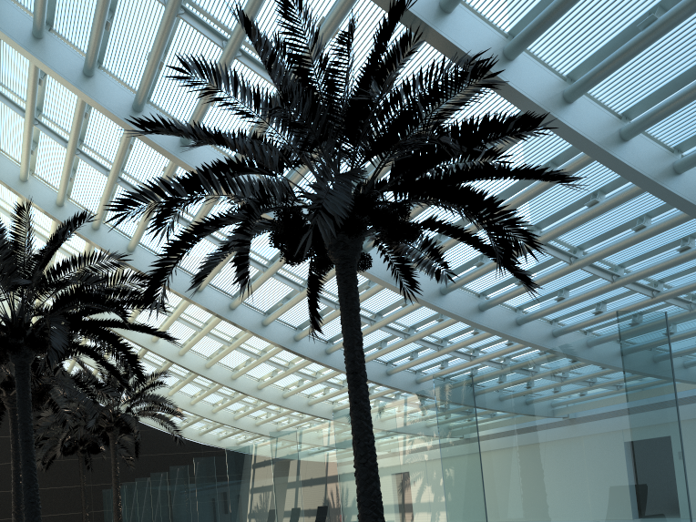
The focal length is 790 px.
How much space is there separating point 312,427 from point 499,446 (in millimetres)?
5332

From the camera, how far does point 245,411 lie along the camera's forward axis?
31107mm

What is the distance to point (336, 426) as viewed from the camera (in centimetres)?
1111

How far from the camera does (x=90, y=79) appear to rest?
14694mm

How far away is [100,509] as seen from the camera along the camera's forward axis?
35.2 m

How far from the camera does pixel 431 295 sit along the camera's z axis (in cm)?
1630

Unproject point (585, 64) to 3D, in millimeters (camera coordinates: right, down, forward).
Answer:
(2942, -2369, 10621)

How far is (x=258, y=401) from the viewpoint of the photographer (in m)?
30.0

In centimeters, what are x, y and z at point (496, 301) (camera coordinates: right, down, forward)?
(298, 83, 1619)

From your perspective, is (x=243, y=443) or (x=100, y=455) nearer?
(x=100, y=455)

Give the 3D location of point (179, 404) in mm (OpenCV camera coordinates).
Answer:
(-6848, 5735, 31670)

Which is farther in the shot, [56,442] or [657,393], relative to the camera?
[56,442]

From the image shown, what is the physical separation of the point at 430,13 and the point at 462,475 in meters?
5.41

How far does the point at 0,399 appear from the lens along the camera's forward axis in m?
18.9

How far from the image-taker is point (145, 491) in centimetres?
2584

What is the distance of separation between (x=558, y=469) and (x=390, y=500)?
361 cm

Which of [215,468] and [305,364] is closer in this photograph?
[215,468]

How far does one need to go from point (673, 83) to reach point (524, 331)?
296 inches

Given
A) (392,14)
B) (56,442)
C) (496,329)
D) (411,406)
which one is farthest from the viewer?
(56,442)

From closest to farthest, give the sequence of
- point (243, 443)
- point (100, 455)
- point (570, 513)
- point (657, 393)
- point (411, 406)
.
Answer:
point (657, 393) → point (570, 513) → point (411, 406) → point (100, 455) → point (243, 443)

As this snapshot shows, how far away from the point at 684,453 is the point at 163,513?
19899 millimetres

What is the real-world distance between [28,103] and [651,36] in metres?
11.9

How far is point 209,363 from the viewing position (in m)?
26.0
